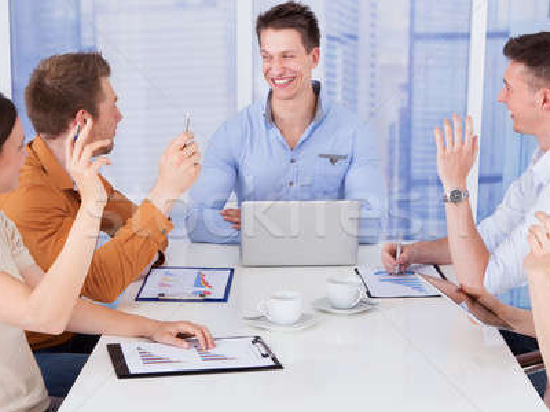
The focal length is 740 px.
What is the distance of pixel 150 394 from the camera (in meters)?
1.07

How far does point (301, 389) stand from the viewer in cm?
108

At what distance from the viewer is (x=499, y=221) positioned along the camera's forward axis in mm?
2010

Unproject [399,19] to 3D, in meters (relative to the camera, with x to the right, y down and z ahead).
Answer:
(0.53, -0.80, 3.15)

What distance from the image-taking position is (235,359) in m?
1.20

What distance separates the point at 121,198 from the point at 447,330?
1142 millimetres

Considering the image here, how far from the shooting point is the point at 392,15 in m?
3.15

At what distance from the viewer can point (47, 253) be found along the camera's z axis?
1.62 m

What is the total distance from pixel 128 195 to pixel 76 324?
195 centimetres

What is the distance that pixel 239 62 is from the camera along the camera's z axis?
322cm

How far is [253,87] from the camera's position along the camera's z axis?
10.7 ft

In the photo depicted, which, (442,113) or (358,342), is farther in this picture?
(442,113)

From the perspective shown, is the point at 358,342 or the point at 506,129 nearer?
the point at 358,342

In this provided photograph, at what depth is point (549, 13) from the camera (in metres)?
3.09

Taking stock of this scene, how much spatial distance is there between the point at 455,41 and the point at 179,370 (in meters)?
2.43

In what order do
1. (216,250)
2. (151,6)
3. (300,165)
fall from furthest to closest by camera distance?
(151,6)
(300,165)
(216,250)

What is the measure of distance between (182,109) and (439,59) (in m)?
1.14

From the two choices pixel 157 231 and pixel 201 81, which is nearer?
pixel 157 231

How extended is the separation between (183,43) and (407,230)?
1.29m

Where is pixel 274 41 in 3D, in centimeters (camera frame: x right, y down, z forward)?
(0, -56, 253)

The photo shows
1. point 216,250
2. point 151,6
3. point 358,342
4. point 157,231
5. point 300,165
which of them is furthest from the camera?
point 151,6

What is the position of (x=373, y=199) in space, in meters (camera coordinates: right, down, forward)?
(0.31, -0.02, 2.30)

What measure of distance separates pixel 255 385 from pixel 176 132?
2.28 m
